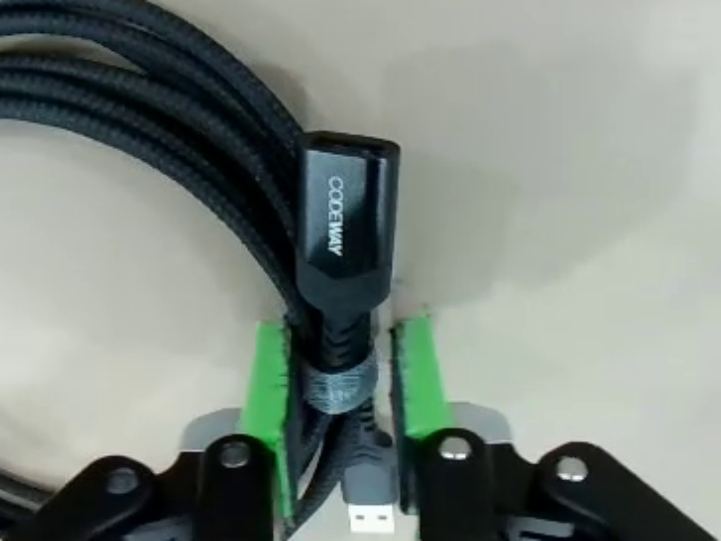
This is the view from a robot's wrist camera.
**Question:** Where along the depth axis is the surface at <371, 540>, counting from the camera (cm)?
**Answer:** 19.7

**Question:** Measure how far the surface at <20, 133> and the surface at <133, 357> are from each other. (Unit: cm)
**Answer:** 5.7

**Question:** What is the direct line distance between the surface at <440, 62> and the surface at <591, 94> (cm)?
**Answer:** 3.3

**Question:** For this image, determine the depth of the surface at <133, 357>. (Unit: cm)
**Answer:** 15.9

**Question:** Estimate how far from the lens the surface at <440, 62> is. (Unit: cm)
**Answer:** 13.3

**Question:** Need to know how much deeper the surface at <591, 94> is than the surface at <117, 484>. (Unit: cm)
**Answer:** 3.4

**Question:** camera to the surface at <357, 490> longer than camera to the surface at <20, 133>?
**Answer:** Yes

